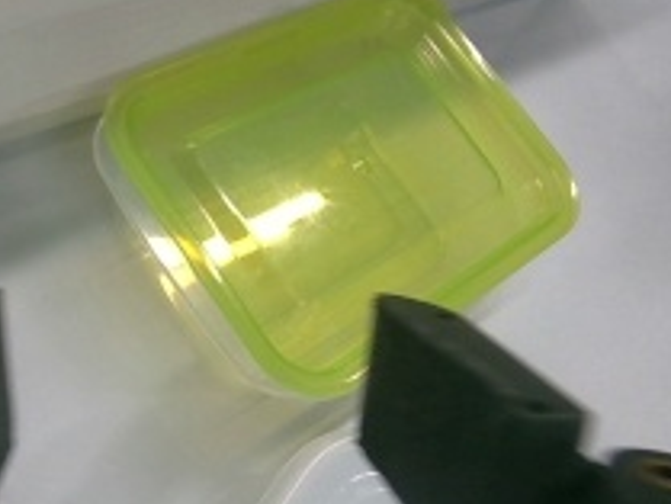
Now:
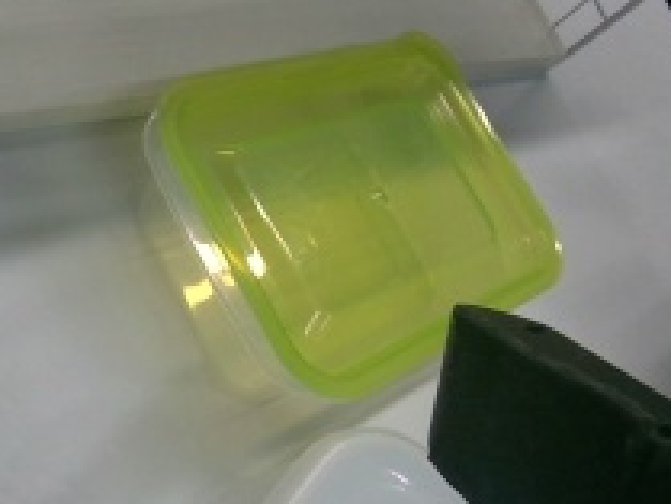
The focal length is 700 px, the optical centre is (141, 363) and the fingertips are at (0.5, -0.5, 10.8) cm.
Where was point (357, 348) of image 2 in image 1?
[348, 334]
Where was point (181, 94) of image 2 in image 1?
[130, 93]
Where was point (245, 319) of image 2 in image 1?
[216, 323]
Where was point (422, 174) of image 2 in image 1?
[413, 129]
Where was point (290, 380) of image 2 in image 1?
[269, 382]
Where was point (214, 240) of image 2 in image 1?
[175, 243]
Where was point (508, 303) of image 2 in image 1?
[521, 255]
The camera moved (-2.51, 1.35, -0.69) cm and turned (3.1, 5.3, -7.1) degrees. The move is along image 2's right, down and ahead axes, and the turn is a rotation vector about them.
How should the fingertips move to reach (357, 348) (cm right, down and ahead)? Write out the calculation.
In image 1: (348, 334)
Lens distortion: small
Corrected for the turn = (348, 334) rotated by (-3.1, -5.3, 7.1) degrees = (279, 393)
Disparity in x = 279 - 357 = -78 px
Pixels from centre = 279 - 141 = 138 px
Depth = (focal length * move right - pixels from centre * move ahead) / disparity = (700 * (-2.51) - 138 * (-0.69)) / (-78) = (-1757 - (-95.22)) / (-78) = -1661.78 / (-78) = 21.3 cm
Right of the camera = (x - centre x) * depth / focal length = (357 - 141) * 21.3 / 700 = 6.6 cm
Down from the camera = (y - centre y) * depth / focal length = (348 - 363) * 21.3 / 700 = -0.5 cm
From the fingertips = (right, down, depth) - fingertips = (6.6, -0.5, 21.3) - (0.5, -0.5, 10.8) = (6.1, 0.0, 10.5) cm
Would closing now pinch that exact spot? no
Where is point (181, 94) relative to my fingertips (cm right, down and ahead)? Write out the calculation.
In image 1: (130, 93)
Lens distortion: small
Corrected for the turn = (130, 93) rotated by (-3.1, -5.3, 7.1) degrees = (97, 131)
Disparity in x = 97 - 181 = -84 px
Pixels from centre = 97 - 141 = -44 px
Depth = (focal length * move right - pixels from centre * move ahead) / disparity = (700 * (-2.51) - (-44) * (-0.69)) / (-84) = (-1757 - 30.36) / (-84) = -1787.36 / (-84) = 21.3 cm
Right of the camera = (x - centre x) * depth / focal length = (181 - 141) * 21.3 / 700 = 1.2 cm
Down from the camera = (y - centre y) * depth / focal length = (94 - 363) * 21.3 / 700 = -8.2 cm
From the fingertips = (right, down, depth) - fingertips = (1.2, -8.2, 21.3) - (0.5, -0.5, 10.8) = (0.7, -7.7, 10.5) cm
Would closing now pinch that exact spot? no
